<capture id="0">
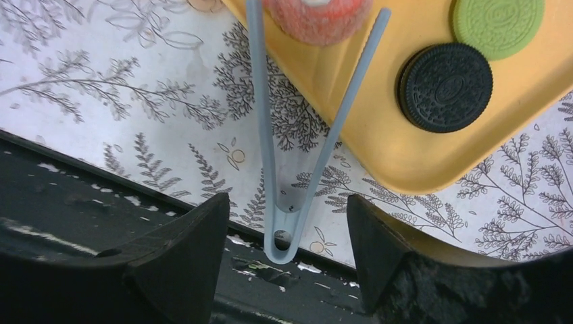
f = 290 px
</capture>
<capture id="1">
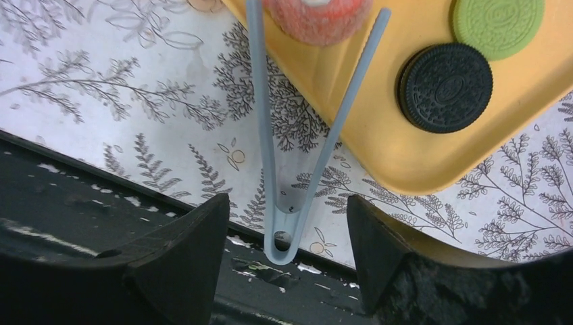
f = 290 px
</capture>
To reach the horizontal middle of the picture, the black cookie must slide left.
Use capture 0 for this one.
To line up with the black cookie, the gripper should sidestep right.
